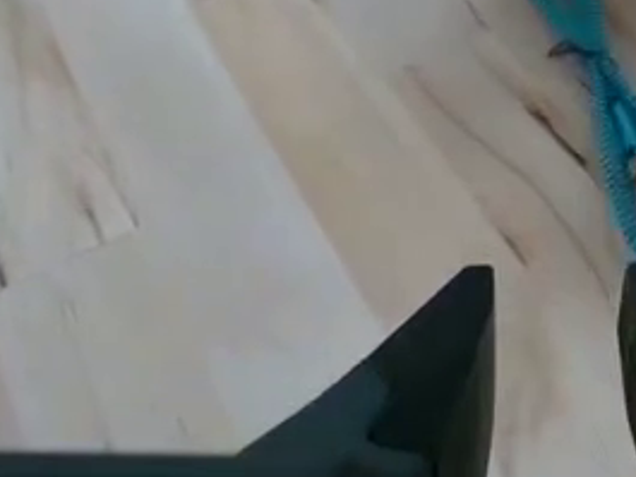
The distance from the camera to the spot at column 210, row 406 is 8 inches.
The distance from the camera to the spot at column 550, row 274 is 9 inches.
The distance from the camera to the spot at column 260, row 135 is 10 inches.
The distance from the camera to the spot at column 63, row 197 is 10 inches.
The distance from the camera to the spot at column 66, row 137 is 10 inches.
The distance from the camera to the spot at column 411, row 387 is 3 inches.
